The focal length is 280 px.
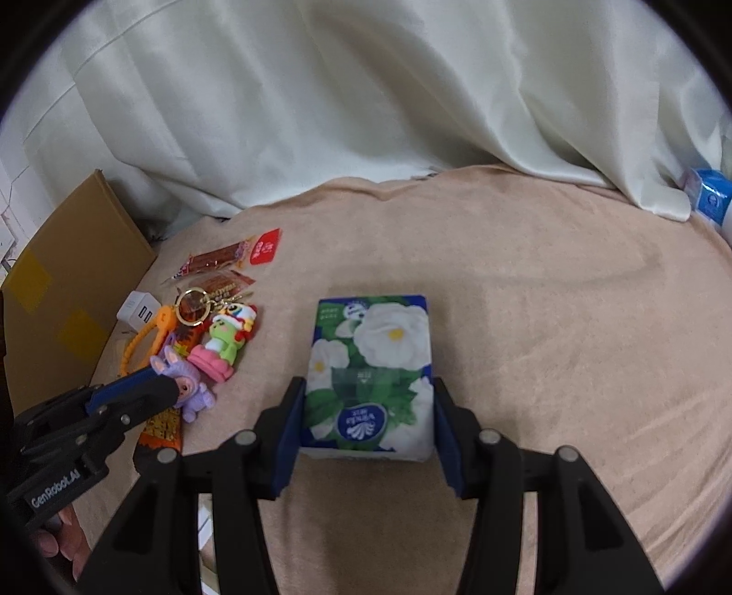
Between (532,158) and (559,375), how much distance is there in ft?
0.611

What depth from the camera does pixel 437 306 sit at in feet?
0.494

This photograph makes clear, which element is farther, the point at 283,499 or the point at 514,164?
the point at 514,164

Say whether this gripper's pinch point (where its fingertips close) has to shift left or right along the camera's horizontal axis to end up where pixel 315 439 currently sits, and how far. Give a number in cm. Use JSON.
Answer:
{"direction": "left", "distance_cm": 2.0}

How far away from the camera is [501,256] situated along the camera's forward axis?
0.525 feet

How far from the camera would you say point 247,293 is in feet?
0.653

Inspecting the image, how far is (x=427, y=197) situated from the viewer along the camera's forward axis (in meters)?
0.214

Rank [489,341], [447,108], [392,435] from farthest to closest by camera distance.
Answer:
[447,108] > [489,341] > [392,435]

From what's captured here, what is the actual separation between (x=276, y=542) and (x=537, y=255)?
0.216 metres

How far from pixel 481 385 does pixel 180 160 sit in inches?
13.26

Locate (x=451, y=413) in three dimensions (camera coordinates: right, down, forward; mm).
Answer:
(29, 35, 89)

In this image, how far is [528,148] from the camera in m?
0.183

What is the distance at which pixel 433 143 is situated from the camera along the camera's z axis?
0.234 metres

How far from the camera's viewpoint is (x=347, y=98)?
20.8cm

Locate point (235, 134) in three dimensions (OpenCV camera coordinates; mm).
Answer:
(-135, -182, 224)

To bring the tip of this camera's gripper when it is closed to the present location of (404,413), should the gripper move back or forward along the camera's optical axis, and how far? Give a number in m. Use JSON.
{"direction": "back", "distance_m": 0.033}

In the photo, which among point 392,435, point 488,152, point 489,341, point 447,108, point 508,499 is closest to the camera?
point 508,499

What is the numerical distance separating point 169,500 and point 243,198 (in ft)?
1.008

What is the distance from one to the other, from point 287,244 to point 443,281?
13.3 centimetres

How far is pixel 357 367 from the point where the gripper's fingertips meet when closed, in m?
0.027

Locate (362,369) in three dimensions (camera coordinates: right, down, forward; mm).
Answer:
(-2, 22, 107)

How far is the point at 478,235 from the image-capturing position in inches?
6.89

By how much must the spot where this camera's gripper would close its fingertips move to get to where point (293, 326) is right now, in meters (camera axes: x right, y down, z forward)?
(-0.046, -0.027, 0.039)

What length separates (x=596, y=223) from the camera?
15.6 cm

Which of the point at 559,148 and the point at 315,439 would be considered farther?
the point at 559,148

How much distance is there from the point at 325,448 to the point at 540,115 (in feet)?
0.972

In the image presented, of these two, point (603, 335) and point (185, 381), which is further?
point (185, 381)
